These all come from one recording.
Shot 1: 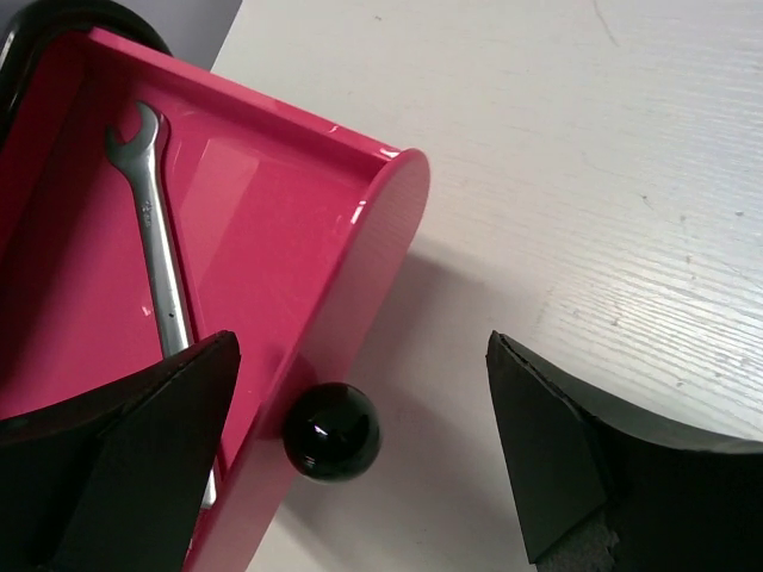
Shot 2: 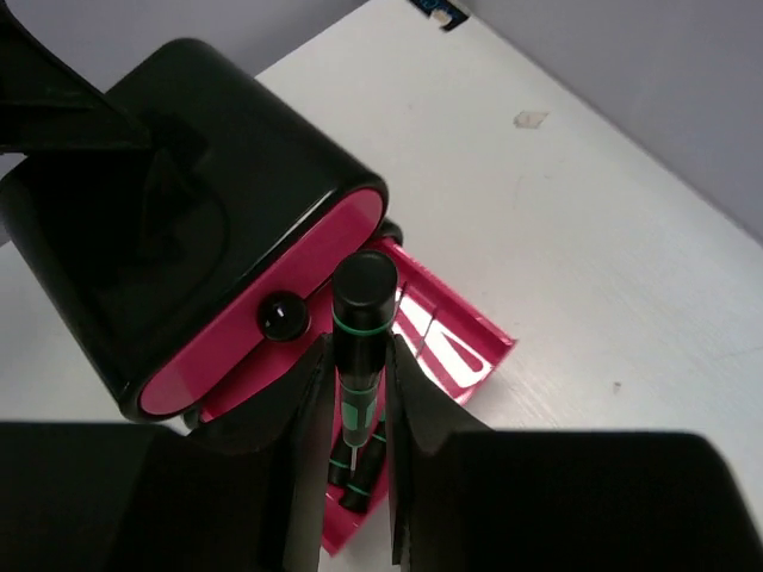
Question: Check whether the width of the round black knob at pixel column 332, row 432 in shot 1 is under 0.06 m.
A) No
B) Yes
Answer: B

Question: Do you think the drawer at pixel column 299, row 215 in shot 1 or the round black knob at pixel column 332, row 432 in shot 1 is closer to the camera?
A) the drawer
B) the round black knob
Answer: B

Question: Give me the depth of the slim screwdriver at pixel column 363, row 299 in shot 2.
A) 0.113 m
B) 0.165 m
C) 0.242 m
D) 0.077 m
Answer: A

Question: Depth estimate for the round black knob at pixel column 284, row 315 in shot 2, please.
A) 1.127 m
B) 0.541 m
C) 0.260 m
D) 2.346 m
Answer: C

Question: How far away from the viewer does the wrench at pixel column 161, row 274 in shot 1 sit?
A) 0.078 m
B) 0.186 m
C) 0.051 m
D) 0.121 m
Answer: B

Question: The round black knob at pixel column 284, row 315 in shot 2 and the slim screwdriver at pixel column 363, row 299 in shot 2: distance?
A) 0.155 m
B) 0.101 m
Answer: A

